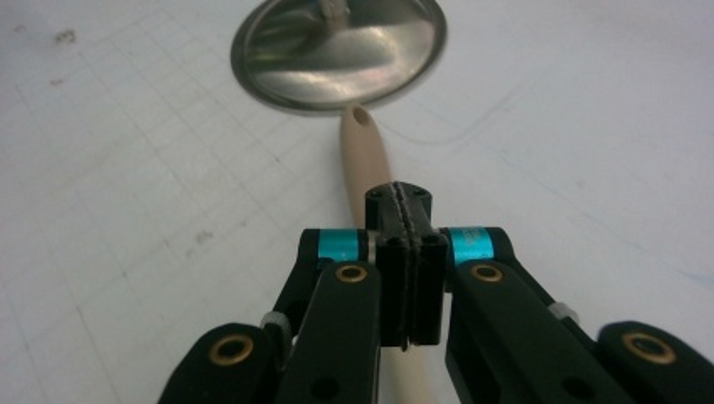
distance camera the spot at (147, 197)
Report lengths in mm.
200
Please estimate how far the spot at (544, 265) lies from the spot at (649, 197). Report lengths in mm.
62
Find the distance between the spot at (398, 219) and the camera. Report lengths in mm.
81
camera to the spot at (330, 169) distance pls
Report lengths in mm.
196
